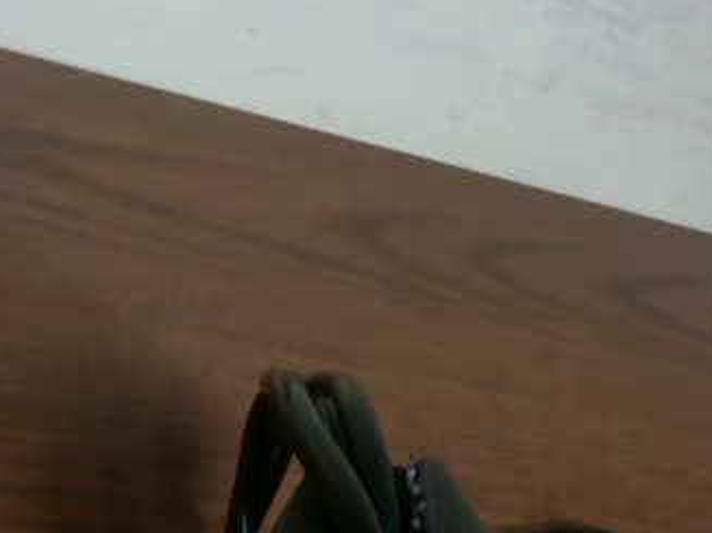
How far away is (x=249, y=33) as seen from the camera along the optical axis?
458mm

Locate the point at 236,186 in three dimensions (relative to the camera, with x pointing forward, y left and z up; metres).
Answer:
(0.438, 0.073, 0.050)

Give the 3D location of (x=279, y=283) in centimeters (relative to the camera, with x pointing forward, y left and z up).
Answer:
(39.0, 4.1, -0.9)

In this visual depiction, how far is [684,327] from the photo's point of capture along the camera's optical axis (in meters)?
0.485

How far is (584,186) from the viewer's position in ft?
1.821

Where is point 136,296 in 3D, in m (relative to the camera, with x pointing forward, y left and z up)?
(0.353, 0.108, -0.015)

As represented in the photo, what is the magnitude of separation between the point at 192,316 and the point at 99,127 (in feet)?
0.514

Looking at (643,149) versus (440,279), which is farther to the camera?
(643,149)

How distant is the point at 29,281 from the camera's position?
339mm

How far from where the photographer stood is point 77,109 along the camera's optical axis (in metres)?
0.443

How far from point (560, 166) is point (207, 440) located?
0.355 meters

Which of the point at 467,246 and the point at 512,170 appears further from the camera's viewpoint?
the point at 512,170

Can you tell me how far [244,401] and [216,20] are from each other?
0.834 feet

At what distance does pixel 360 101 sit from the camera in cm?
49.5

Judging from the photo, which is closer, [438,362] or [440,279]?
[438,362]

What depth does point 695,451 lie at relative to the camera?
40.1cm

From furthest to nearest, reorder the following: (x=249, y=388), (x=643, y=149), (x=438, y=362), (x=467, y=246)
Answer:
(x=643, y=149) → (x=467, y=246) → (x=438, y=362) → (x=249, y=388)

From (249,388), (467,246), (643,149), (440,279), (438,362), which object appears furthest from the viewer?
(643,149)

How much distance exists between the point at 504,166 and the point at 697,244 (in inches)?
7.22

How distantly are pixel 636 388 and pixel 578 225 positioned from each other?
154 mm

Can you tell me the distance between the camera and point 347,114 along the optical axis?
0.502m

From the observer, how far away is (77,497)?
0.902 feet

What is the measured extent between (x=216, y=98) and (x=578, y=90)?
25.5 centimetres
